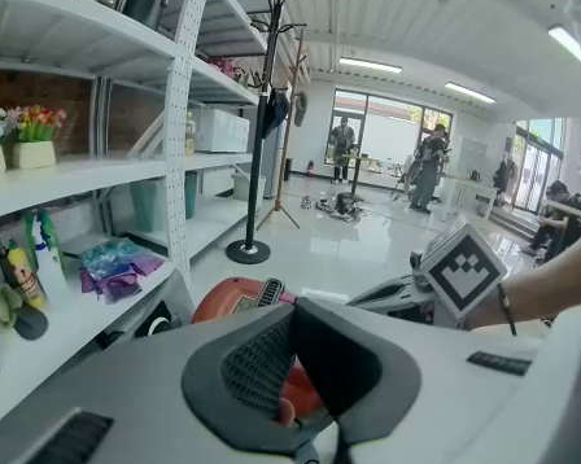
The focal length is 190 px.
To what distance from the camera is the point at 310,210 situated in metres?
2.313

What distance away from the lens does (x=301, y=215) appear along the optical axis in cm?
211.1

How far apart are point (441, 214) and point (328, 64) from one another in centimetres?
410.9

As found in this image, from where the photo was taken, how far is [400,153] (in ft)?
14.229

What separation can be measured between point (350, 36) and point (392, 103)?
7.206 ft

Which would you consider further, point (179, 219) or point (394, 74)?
point (394, 74)

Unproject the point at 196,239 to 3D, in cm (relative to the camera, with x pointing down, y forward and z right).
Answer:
(4.4, 97.8, -49.5)

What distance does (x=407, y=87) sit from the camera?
3628 millimetres

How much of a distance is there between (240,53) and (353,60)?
2.712 m

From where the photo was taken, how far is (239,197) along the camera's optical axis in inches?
67.63

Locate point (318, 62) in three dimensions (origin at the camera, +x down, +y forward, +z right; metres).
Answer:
(-3.844, 3.472, 0.639)

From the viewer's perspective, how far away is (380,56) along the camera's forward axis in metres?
2.727

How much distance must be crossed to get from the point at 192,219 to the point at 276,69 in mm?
3491

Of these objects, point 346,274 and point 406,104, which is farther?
point 406,104

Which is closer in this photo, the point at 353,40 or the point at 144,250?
the point at 144,250

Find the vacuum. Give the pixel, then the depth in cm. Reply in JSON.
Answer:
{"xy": [243, 297], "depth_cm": 34.8}

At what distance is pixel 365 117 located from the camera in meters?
4.127

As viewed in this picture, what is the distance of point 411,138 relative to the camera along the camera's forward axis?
4111mm
